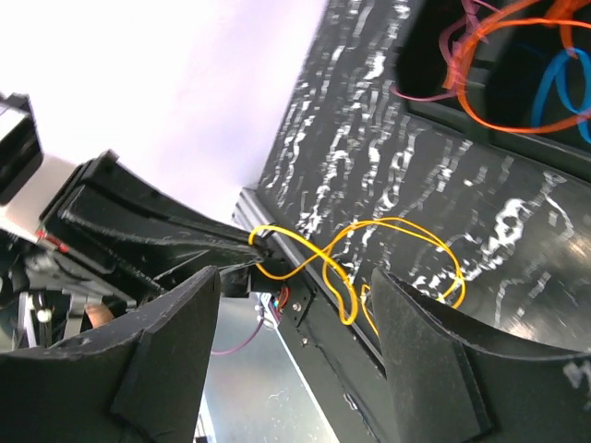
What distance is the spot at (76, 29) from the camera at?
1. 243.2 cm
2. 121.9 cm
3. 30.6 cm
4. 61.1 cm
4. 61.1 cm

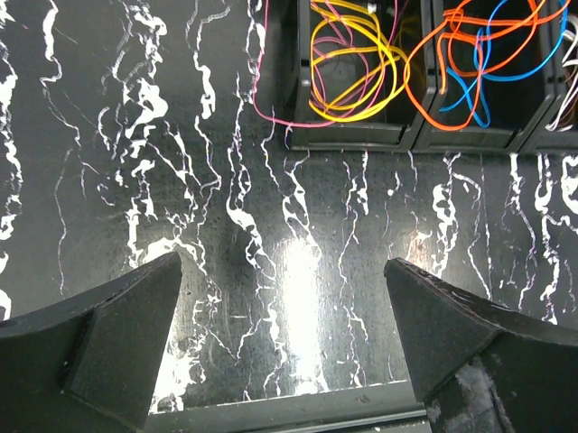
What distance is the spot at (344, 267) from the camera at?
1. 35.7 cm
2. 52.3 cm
1. 35.7 cm

